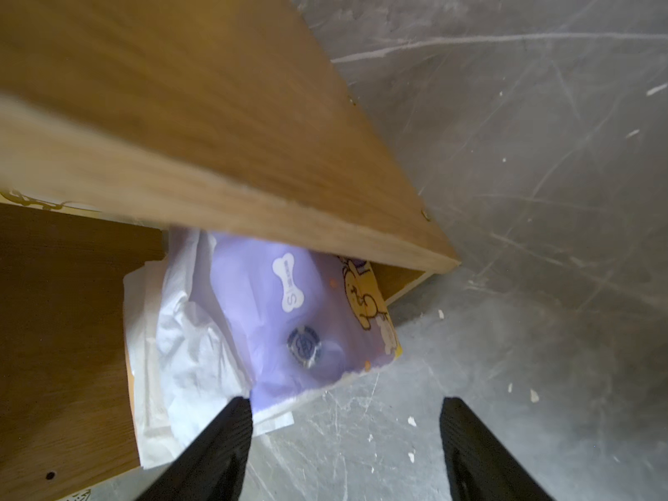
depth reading for point column 574, row 48	13.4 centimetres
estimated depth of point column 607, row 474	10.9 centimetres
deeper object, point column 354, row 478 vs point column 36, row 452	point column 36, row 452
distance from camera to point column 581, row 99	13.0 centimetres
